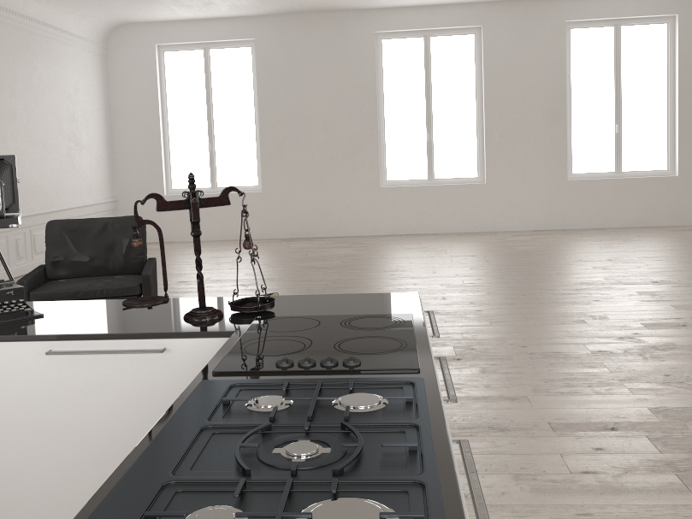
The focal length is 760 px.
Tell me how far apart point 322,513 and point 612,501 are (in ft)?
7.60

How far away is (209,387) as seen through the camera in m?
1.73

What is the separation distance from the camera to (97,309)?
271cm

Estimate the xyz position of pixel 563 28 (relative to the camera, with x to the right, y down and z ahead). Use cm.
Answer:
(357, -380, 1241)

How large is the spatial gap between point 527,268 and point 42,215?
21.5 feet

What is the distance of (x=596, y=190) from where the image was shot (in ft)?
41.8

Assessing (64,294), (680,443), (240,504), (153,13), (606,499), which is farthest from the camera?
(153,13)

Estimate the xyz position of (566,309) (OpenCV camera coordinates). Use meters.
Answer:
(1.89, 0.43, 6.58)

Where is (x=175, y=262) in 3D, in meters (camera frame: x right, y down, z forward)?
(-2.38, 0.05, 10.49)

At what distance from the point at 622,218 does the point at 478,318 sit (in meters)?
7.41

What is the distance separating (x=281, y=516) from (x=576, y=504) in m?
2.28

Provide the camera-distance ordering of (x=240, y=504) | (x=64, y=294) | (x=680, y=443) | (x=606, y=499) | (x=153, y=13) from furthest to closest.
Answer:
(x=153, y=13)
(x=64, y=294)
(x=680, y=443)
(x=606, y=499)
(x=240, y=504)

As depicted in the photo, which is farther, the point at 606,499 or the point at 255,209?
the point at 255,209

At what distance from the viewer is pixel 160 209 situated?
7.98 ft

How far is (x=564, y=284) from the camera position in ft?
25.6

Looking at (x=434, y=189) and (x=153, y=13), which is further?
(x=434, y=189)

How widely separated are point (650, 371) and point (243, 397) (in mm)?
3751

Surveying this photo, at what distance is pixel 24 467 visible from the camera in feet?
7.91

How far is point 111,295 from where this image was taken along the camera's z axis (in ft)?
18.3

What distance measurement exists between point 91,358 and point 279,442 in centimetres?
116

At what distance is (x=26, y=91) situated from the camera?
9.99 meters

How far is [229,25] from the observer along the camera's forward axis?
1270 centimetres

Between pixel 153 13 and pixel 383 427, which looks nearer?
pixel 383 427
